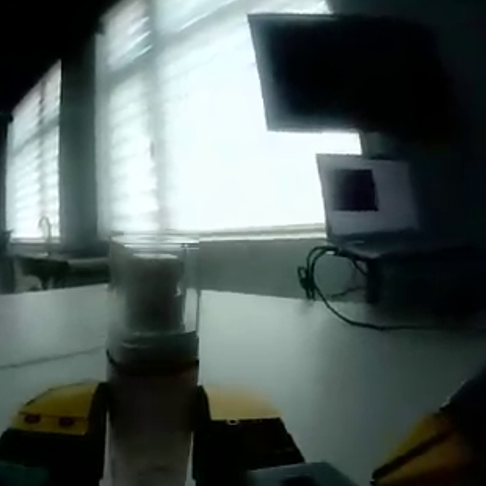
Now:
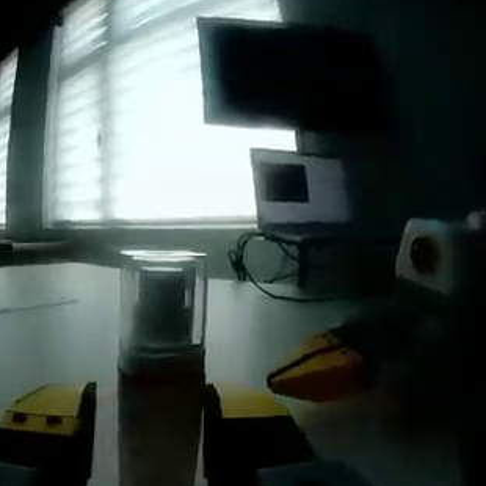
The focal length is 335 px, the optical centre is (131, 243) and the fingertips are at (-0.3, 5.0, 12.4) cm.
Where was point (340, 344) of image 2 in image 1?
[451, 428]
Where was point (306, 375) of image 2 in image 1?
[421, 473]
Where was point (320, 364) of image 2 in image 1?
[436, 459]
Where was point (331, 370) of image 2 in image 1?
[446, 468]
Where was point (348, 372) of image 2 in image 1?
[462, 468]
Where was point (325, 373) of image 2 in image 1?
[439, 471]
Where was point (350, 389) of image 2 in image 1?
[455, 478]
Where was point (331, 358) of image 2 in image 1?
[446, 450]
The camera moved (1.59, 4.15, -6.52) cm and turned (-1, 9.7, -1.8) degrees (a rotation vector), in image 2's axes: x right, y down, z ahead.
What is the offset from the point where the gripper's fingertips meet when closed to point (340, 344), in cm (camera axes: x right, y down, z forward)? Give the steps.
In image 1: (451, 428)
Lens distortion: too large to triangulate
Depth by eye: about 18.3 cm
Right of the camera: about 13.9 cm
Down from the camera: about 6.7 cm
From the fingertips = (right, down, depth) - fingertips = (13.9, 6.7, 18.3) - (-0.3, 5.0, 12.4) = (14.2, 1.7, 5.9) cm
Would the fingertips close on that exact spot? no
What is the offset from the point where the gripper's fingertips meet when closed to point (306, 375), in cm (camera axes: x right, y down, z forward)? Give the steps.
In image 1: (421, 473)
Lens distortion: too large to triangulate
Depth by eye: about 16.8 cm
Right of the camera: about 10.4 cm
Down from the camera: about 7.8 cm
From the fingertips = (right, down, depth) - fingertips = (10.4, 7.8, 16.8) - (-0.3, 5.0, 12.4) = (10.7, 2.8, 4.4) cm
Would the fingertips close on that exact spot? no
